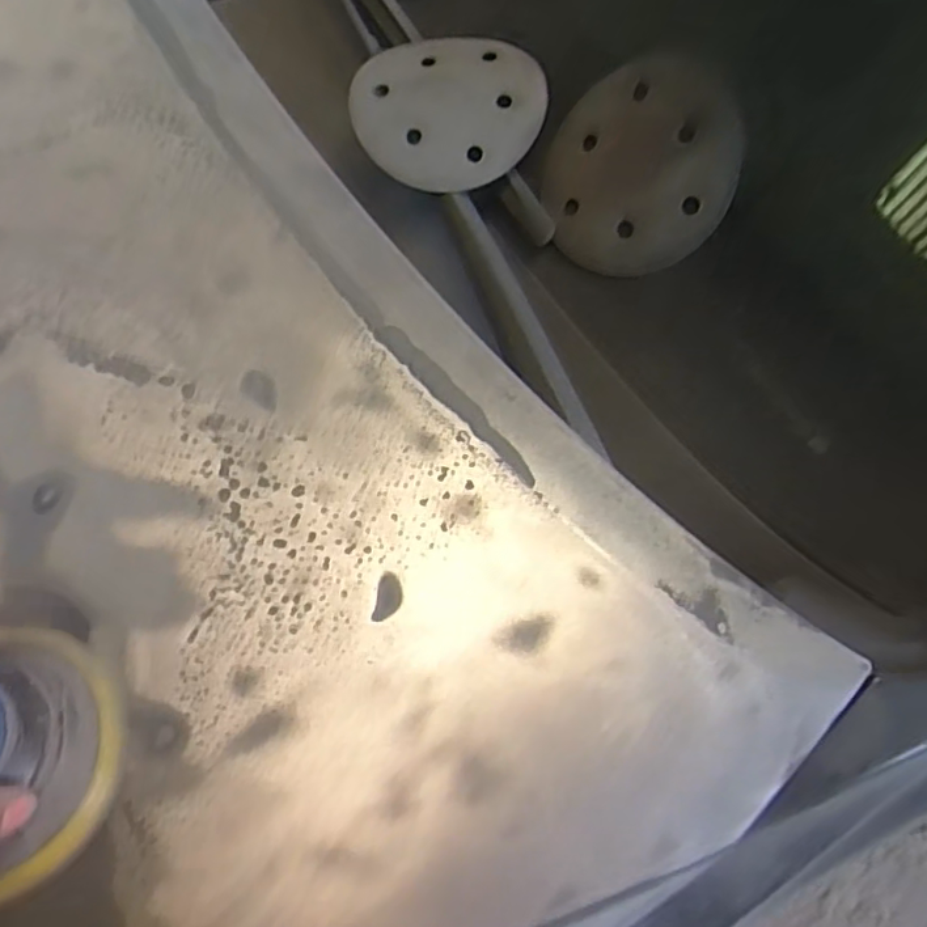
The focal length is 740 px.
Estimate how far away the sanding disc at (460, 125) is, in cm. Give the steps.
Edges: (348, 112), (547, 112)
Physical size: about 12.5 cm
Size in pixels = 547 - 348 = 199 px
Depth = focal length * physical size / size in pixels = 740 * 12.5 / 199 = 46.5 cm
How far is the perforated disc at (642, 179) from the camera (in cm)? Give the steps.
Edges: (644, 56), (644, 275)
Physical size: about 13.1 cm
Size in pixels = 275 - 56 = 219 px
Depth = focal length * physical size / size in pixels = 740 * 13.1 / 219 = 44.3 cm
